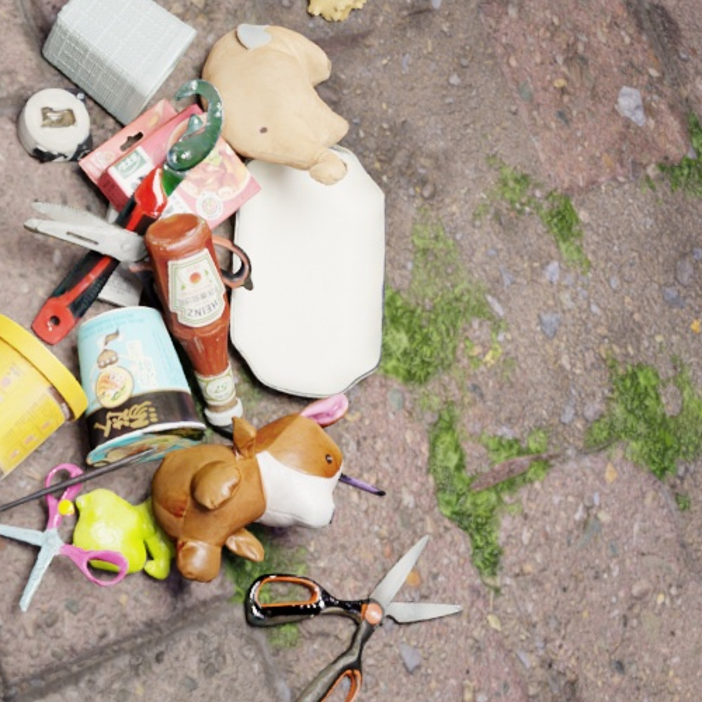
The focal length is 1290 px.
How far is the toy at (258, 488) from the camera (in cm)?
113.6
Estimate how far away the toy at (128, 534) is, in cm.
113.2
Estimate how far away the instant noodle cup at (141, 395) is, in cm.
113.6
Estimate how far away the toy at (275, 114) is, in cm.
123.2
